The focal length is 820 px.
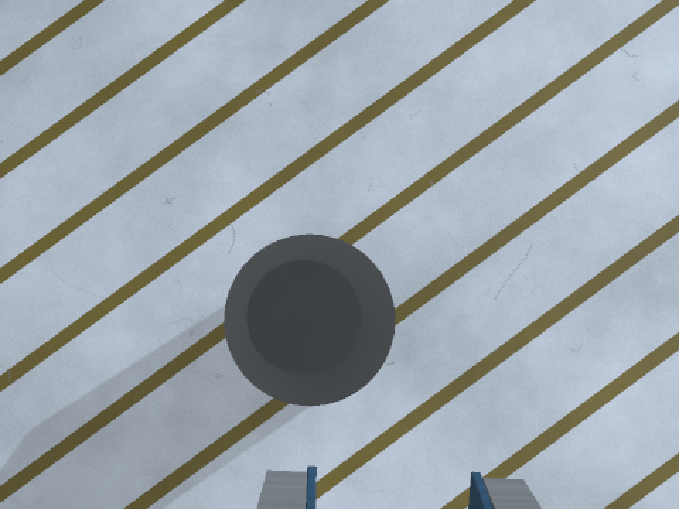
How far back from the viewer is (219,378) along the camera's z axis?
33.4 cm

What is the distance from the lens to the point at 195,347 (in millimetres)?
335

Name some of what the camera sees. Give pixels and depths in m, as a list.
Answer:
- bottle [309,320]: 0.213 m

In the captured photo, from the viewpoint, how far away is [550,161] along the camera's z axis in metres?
0.34

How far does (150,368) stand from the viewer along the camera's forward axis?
13.15 inches

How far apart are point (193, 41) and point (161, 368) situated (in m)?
0.14

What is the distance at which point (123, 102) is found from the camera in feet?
1.13

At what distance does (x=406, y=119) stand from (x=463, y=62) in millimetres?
34

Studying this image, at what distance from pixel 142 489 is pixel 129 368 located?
0.162 feet

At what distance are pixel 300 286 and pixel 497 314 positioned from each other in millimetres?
143

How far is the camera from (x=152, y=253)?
339mm

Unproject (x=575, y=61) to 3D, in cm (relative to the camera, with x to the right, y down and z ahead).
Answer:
(9.8, -8.0, 34.6)

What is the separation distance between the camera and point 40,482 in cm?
33.0

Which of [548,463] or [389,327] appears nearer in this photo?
[389,327]

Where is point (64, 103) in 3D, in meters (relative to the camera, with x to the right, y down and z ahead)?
(-0.118, -0.064, 0.345)

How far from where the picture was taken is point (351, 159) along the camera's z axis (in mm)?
342
